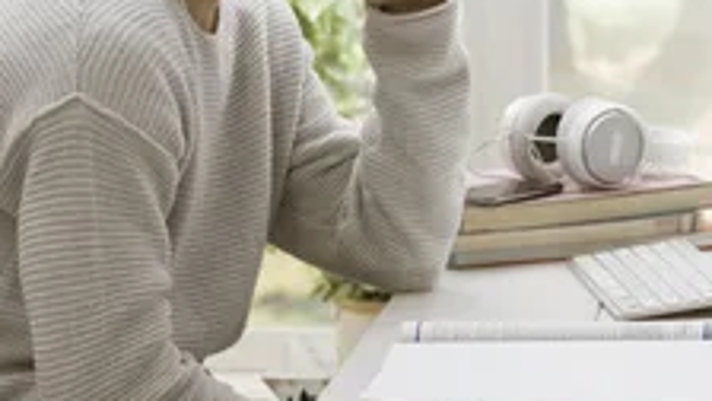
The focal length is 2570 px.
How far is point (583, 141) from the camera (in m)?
2.598
